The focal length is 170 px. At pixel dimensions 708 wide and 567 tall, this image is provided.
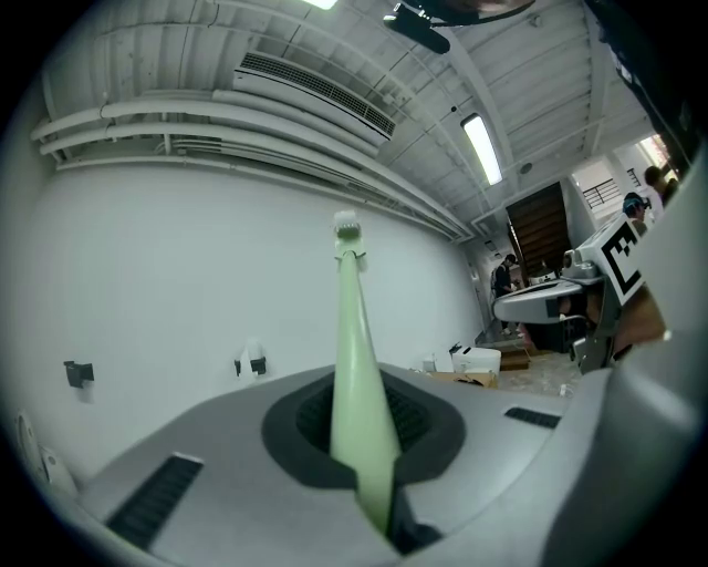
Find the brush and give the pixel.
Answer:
(356, 332)

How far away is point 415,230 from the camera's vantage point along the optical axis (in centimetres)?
247.6

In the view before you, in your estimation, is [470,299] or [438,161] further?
[470,299]

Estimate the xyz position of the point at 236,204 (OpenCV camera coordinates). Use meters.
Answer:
(-0.863, -0.564, 0.998)

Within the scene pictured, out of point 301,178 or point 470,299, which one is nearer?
point 301,178

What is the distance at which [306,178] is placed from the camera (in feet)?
4.514

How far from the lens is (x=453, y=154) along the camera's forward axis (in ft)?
5.129

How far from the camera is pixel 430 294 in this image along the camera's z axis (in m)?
2.150

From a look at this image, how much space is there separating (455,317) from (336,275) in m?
2.179

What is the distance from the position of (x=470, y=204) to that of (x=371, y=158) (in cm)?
239.3

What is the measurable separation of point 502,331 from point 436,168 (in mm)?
3305

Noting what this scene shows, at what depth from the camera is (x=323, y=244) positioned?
136.6 centimetres

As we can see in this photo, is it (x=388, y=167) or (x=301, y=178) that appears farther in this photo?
(x=388, y=167)

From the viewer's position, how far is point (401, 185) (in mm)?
1587

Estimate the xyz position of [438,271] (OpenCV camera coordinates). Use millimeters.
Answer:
(1339, -163, 2524)

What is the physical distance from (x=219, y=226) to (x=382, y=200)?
5.600 feet

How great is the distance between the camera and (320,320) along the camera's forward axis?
1151mm

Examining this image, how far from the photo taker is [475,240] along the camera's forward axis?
405.1 cm
